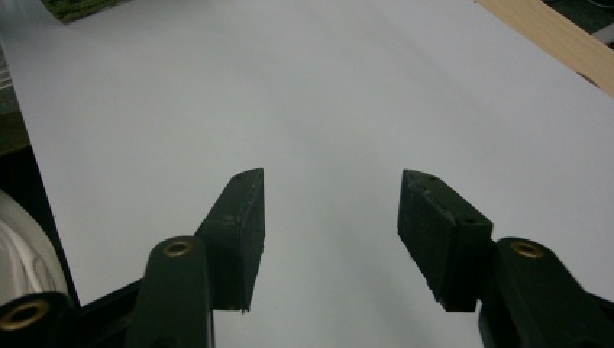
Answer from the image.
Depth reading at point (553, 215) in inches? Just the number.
10.1
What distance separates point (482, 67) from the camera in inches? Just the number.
12.9
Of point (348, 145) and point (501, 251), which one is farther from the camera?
point (348, 145)
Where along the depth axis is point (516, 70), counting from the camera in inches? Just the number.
12.9
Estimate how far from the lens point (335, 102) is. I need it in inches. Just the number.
12.2
